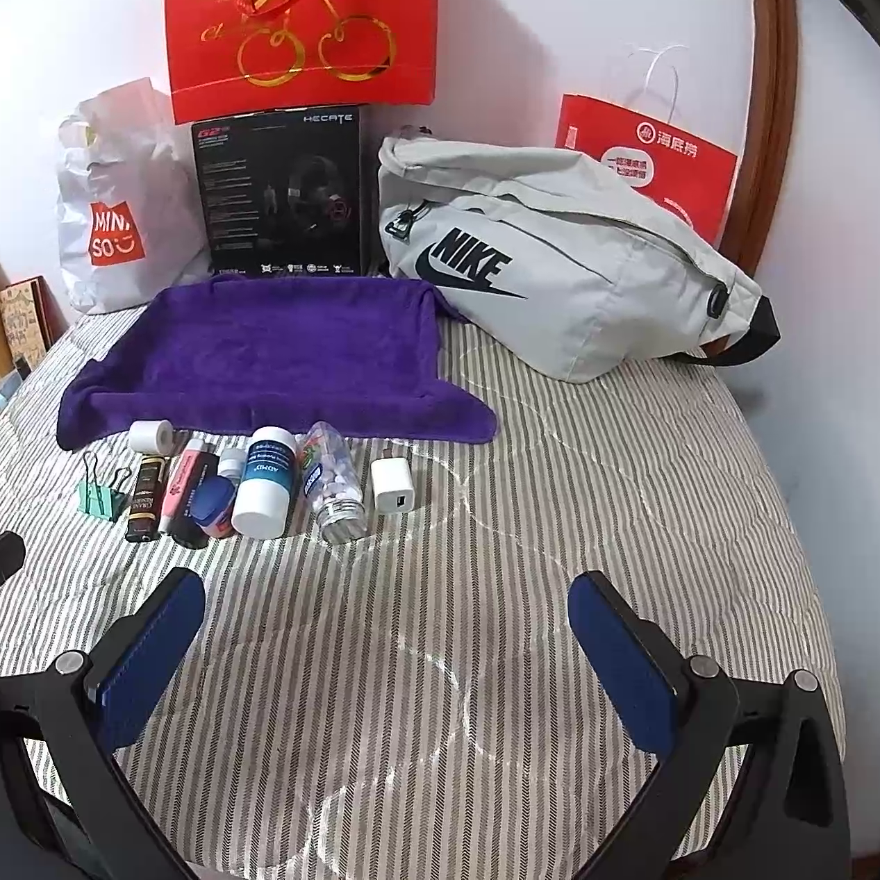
To place the white charger at the green binder clip, the robot would have to move it horizontally to the left in the image.
In this photo, the way the white roll must go, left or right, to reach the grey Nike bag near (552, 262) is right.
The white roll is the target; the vertical direction the grey Nike bag near (552, 262) needs to travel in the image is down.
